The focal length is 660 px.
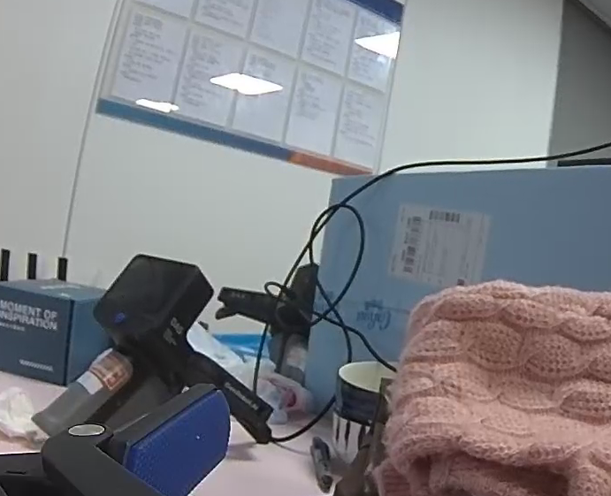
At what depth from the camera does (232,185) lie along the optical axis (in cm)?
225.3

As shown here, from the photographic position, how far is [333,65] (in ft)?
8.065

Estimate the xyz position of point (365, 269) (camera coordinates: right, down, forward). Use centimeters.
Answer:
(6.3, 2.2, 69.4)

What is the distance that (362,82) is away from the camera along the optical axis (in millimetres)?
2537

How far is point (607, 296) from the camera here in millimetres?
287

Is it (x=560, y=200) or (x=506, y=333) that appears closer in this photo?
(x=506, y=333)

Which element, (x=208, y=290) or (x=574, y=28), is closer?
(x=208, y=290)

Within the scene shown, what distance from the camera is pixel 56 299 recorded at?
667mm

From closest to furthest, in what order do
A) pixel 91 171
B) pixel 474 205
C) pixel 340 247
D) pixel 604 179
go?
pixel 604 179 < pixel 474 205 < pixel 340 247 < pixel 91 171

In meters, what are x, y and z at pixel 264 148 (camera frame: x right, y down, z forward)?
(-0.148, -0.348, 2.312)

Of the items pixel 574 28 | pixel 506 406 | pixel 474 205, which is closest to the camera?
pixel 506 406

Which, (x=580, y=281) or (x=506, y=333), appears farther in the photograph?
(x=580, y=281)

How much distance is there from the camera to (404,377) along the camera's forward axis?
273 mm

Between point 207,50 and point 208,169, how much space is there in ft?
1.302

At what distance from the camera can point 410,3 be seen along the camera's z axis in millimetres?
2649

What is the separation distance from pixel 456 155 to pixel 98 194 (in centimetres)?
161.4

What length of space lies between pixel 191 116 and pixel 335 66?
2.090 ft

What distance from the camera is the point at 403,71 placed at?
265.3 centimetres

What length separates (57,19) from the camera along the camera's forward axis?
72.29 inches

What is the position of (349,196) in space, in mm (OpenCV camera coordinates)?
(48, -56, 726)

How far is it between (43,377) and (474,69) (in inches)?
104.66

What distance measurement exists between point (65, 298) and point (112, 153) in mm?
1410

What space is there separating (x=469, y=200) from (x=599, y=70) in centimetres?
349.8
